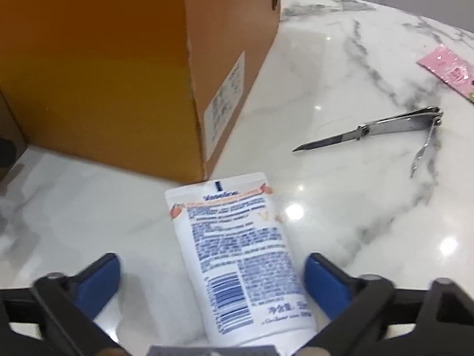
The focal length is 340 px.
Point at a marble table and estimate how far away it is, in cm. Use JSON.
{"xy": [401, 217], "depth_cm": 17.2}
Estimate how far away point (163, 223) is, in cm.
18.0
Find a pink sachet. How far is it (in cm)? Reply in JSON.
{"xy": [460, 76], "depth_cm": 25.9}
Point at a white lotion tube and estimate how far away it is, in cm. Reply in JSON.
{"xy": [242, 263], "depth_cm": 14.0}
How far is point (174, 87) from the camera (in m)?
0.142
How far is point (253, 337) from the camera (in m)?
0.113
